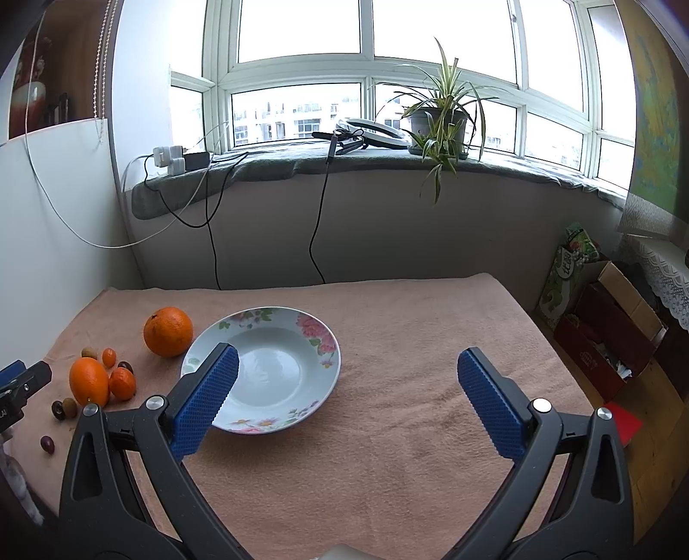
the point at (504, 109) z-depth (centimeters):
108.3
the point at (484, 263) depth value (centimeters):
61.1
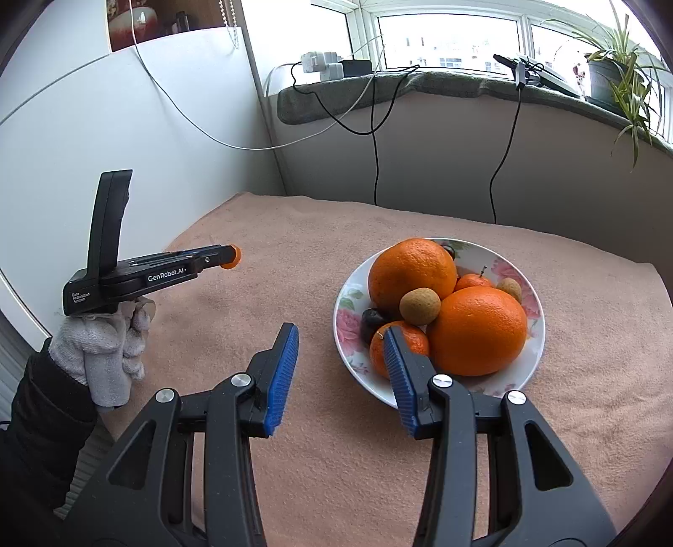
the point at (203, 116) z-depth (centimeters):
39.0
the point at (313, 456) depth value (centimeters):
14.8
